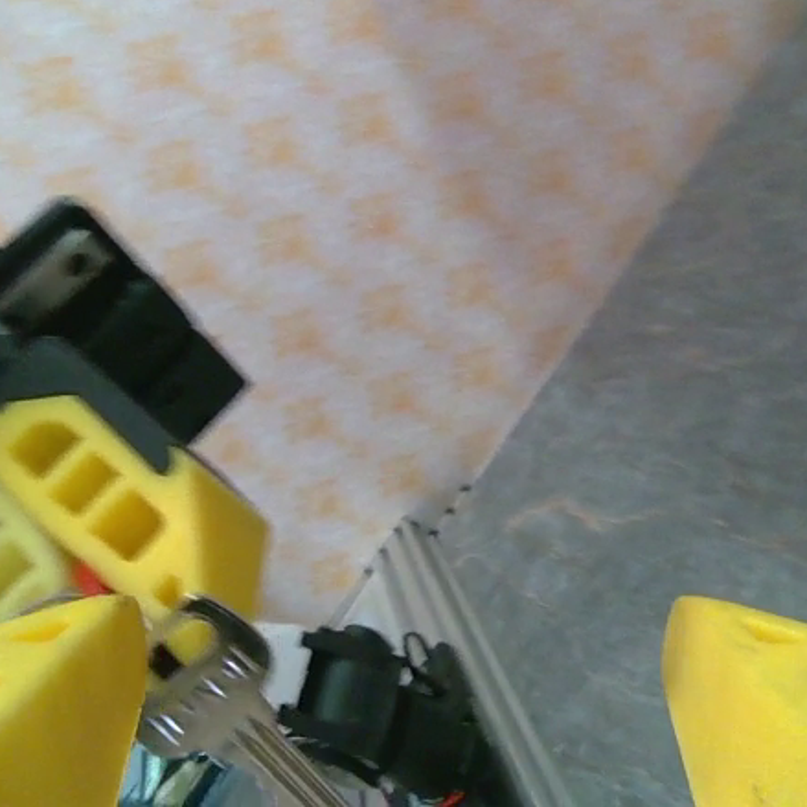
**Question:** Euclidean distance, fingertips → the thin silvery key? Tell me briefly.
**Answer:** 0.048m, roughly.

